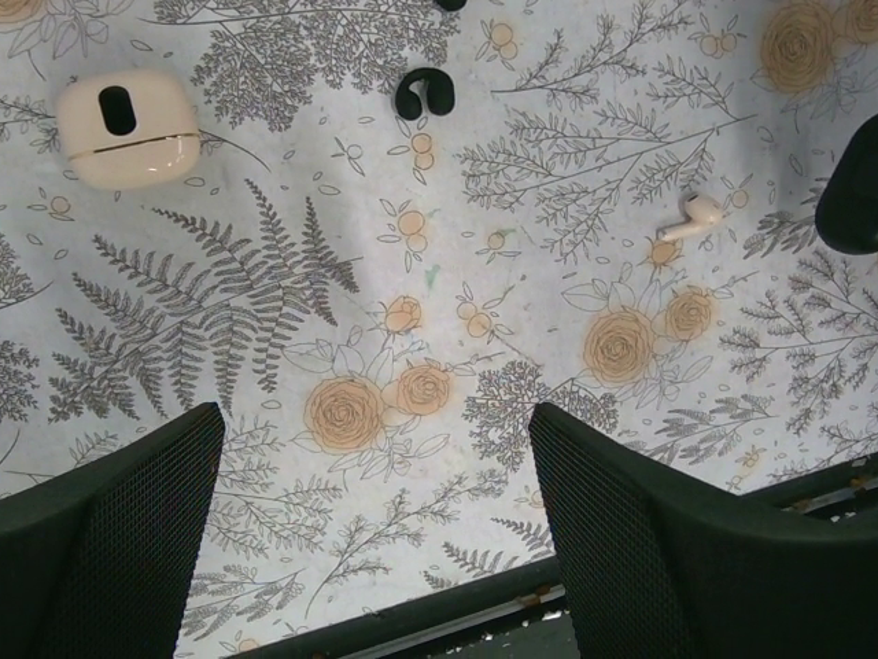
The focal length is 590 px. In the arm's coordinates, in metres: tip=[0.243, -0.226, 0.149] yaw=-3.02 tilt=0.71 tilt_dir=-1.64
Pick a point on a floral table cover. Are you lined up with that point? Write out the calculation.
Floral table cover: at (395, 278)
Going straight down, the gripper lands at: (336, 324)
Error right in the image ≈ 0.029 m
Error up in the image ≈ 0.023 m
Image right, in the arm's axes = (cos(yaw), sin(yaw)) = (cos(-3.02), sin(-3.02)) = (-0.993, -0.121)
Image up, in the arm's axes = (-sin(yaw), cos(yaw)) = (0.121, -0.993)
Move = error right · image right + error up · image up = 0.029 · (-0.993, -0.121) + 0.023 · (0.121, -0.993) = (-0.026, -0.026) m
New position = tip + move = (0.243, -0.226) + (-0.026, -0.026) = (0.217, -0.252) m
Distance to move = √((-0.026)² + (-0.026)²) = 0.037 m
Lined up (within 0.02 m)? 0.037 ≥ 0.02, so no
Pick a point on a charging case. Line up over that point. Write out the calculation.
Charging case: at (129, 131)
Going straight down, the gripper lands at: (336, 324)
Error right in the image ≈ -0.084 m
Error up in the image ≈ 0.083 m
Image right, in the arm's axes = (cos(yaw), sin(yaw)) = (cos(-3.02), sin(-3.02)) = (-0.993, -0.121)
Image up, in the arm's axes = (-sin(yaw), cos(yaw)) = (0.121, -0.993)
Move = error right · image right + error up · image up = -0.084 · (-0.993, -0.121) + 0.083 · (0.121, -0.993) = (0.093, -0.072) m
New position = tip + move = (0.243, -0.226) + (0.093, -0.072) = (0.336, -0.298) m
Distance to move = √(0.093² + (-0.072)²) = 0.118 m
Lined up before moving (within 0.02 m)? 0.118 ≥ 0.02, so no
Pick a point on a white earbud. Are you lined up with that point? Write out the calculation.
White earbud: at (703, 206)
Going straight down, the gripper lands at: (336, 324)
Error right in the image ≈ 0.179 m
Error up in the image ≈ 0.058 m
Image right, in the arm's axes = (cos(yaw), sin(yaw)) = (cos(-3.02), sin(-3.02)) = (-0.993, -0.121)
Image up, in the arm's axes = (-sin(yaw), cos(yaw)) = (0.121, -0.993)
Move = error right · image right + error up · image up = 0.179 · (-0.993, -0.121) + 0.058 · (0.121, -0.993) = (-0.171, -0.079) m
New position = tip + move = (0.243, -0.226) + (-0.171, -0.079) = (0.072, -0.305) m
Distance to move = √((-0.171)² + (-0.079)²) = 0.188 m
Lined up (within 0.02 m)? 0.188 ≥ 0.02, so no
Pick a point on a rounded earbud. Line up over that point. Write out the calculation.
Rounded earbud: at (439, 85)
Going straight down, the gripper lands at: (336, 324)
Error right in the image ≈ 0.045 m
Error up in the image ≈ 0.108 m
Image right, in the arm's axes = (cos(yaw), sin(yaw)) = (cos(-3.02), sin(-3.02)) = (-0.993, -0.121)
Image up, in the arm's axes = (-sin(yaw), cos(yaw)) = (0.121, -0.993)
Move = error right · image right + error up · image up = 0.045 · (-0.993, -0.121) + 0.108 · (0.121, -0.993) = (-0.032, -0.113) m
New position = tip + move = (0.243, -0.226) + (-0.032, -0.113) = (0.211, -0.339) m
Distance to move = √((-0.032)² + (-0.113)²) = 0.117 m
Lined up before moving (within 0.02 m)? 0.117 ≥ 0.02, so no
